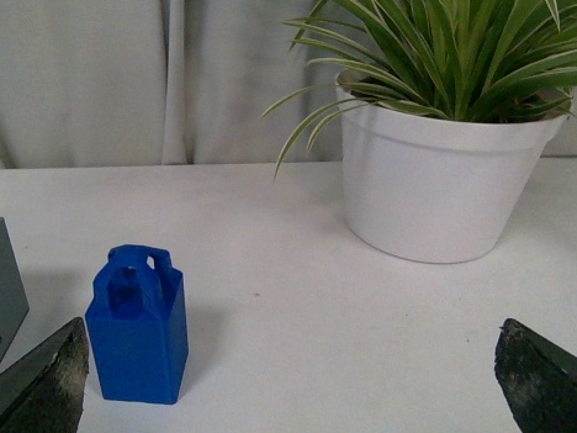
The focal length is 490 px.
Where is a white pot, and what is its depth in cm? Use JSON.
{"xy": [432, 185], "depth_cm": 36.7}
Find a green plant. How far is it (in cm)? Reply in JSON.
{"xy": [472, 21], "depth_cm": 33.4}
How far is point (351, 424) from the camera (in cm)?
28.1
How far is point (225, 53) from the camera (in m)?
0.52
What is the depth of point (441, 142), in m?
0.34
